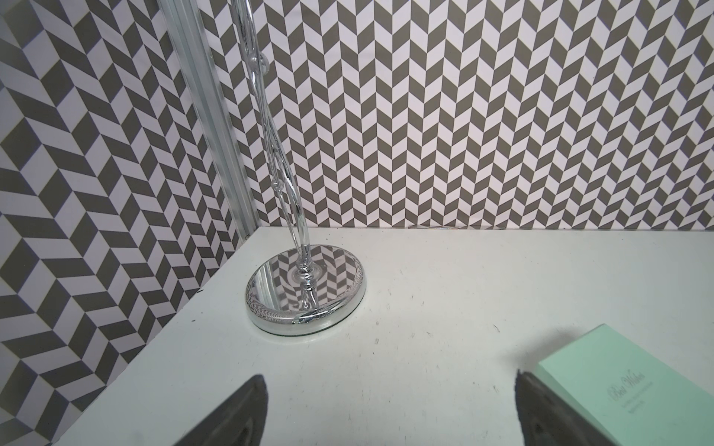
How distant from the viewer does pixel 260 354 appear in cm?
24.8

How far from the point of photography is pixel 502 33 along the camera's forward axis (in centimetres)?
33.7

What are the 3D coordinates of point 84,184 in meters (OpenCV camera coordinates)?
(-0.280, -0.042, 0.245)

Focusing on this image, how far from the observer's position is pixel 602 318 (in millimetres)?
275

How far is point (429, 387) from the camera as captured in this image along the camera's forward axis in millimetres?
218

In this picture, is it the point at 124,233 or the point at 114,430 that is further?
the point at 124,233

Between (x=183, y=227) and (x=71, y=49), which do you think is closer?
(x=71, y=49)

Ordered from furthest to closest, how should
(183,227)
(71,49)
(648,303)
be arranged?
(183,227) → (648,303) → (71,49)

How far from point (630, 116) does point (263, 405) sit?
566 millimetres

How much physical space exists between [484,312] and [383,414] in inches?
6.09

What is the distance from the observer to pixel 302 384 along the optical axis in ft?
0.73

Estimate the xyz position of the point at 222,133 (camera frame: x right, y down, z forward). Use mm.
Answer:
(-237, -147, 403)

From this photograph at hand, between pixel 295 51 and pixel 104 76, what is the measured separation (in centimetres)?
21.8

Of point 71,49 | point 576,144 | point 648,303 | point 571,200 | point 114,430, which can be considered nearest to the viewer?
point 114,430

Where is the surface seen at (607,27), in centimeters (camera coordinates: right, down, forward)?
(31.3, -25.2, 32.8)

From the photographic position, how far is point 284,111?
398 millimetres

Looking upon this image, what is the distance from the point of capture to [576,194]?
0.44m

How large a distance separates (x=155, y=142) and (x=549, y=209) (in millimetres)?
616

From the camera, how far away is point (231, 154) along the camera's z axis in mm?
420

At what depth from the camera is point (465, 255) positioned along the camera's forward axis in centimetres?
38.2

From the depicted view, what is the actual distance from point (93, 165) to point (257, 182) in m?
0.22

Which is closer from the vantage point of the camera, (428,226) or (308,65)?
(308,65)

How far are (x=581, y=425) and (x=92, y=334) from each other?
0.38 metres
